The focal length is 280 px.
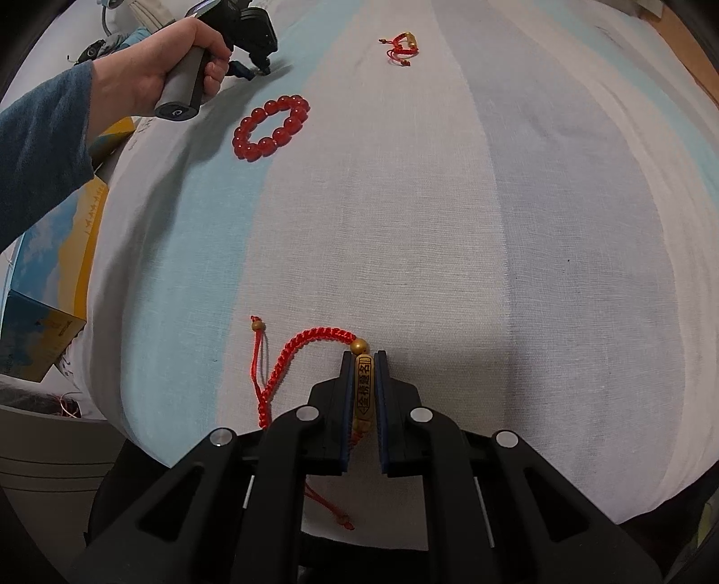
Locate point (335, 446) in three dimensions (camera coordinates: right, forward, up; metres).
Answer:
(-0.009, 0.067, -0.042)

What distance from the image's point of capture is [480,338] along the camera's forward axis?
0.396ft

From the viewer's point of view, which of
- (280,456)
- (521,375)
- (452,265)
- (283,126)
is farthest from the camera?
(283,126)

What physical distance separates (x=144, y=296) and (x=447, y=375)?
0.229 m

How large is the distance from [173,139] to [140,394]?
29.6 centimetres

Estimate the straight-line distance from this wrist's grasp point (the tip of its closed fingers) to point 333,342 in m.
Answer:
0.021

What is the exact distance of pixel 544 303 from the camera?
0.389ft

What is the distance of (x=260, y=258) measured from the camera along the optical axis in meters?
0.156

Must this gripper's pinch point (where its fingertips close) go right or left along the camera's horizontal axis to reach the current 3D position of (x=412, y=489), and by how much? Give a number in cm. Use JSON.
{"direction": "right", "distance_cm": 2.0}

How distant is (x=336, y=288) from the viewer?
141 mm

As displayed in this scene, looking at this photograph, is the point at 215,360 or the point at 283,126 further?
the point at 283,126

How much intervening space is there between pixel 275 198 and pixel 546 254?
0.547 ft

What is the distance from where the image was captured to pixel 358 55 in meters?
0.226

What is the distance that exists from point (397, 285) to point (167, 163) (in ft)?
0.957

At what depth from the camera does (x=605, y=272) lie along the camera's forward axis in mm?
114

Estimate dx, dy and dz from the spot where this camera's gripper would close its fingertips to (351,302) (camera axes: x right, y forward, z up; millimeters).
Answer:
(-9, 8, 32)

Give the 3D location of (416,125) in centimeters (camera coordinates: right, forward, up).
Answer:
(3.5, 16.6, 11.7)

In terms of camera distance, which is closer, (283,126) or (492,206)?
(492,206)

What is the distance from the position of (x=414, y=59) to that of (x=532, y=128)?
14.5 cm

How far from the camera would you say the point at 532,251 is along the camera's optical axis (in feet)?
0.417

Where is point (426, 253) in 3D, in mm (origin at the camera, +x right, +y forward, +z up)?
(30, 138, 20)

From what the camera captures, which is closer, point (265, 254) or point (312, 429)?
point (312, 429)

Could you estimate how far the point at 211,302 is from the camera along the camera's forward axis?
6.11 inches

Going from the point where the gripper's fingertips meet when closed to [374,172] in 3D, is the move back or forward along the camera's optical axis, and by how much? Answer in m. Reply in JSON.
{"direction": "forward", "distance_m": 0.030}

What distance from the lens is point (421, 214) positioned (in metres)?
0.145

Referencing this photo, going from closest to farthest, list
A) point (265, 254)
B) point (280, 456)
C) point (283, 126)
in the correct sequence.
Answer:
point (280, 456) < point (265, 254) < point (283, 126)

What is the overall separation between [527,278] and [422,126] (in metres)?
0.123
